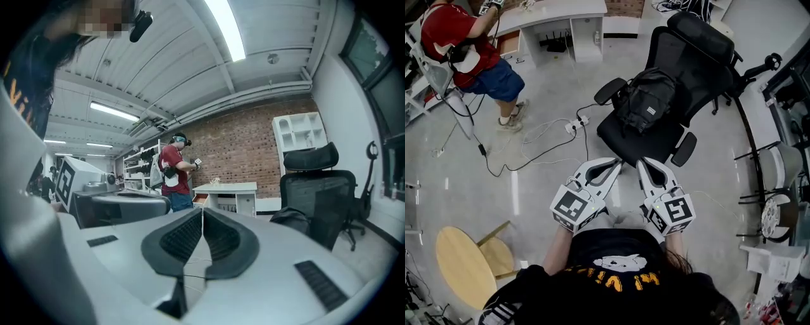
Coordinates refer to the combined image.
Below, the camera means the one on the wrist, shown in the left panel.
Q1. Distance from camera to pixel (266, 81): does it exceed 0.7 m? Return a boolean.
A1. True

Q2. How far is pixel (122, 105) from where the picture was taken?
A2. Roughly 1.76 m.

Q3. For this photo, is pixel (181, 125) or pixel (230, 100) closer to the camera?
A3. Pixel (230, 100).

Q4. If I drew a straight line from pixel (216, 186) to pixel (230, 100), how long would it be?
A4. Roughly 1.81 m.

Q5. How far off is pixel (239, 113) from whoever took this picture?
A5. Roughly 1.98 m.

